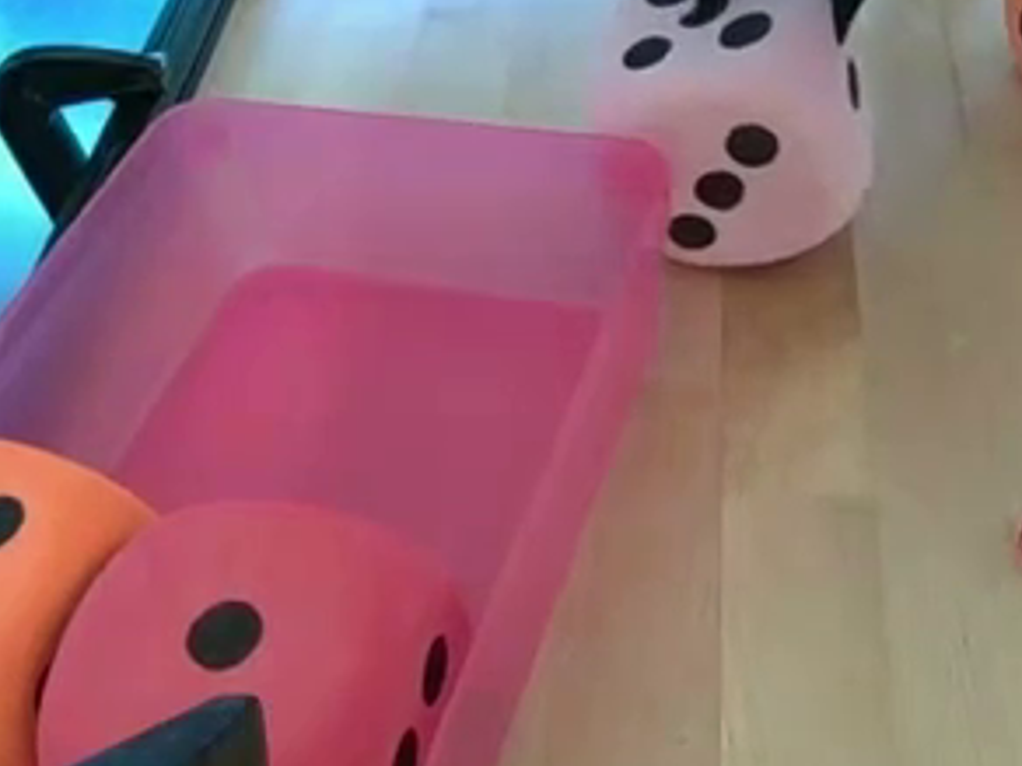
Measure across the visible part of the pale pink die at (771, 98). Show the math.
Real size ≈ 7.6 cm
Opposite edges: (617, 132), (860, 80)
Size in the image = √((860 − 617)² + (132 − 80)²) = 249 px
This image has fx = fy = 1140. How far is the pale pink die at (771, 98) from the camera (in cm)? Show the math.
Distance from the camera = focal length × real size / size in the image = 1140 × 7.6 / 249 = 34.8 cm
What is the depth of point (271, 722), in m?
0.24
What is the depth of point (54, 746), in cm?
24.6
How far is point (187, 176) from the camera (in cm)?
40.7
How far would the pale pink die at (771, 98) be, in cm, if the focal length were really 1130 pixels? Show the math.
Distance from the camera = focal length × real size / size in the image = 1130 × 7.6 / 249 = 34.5 cm
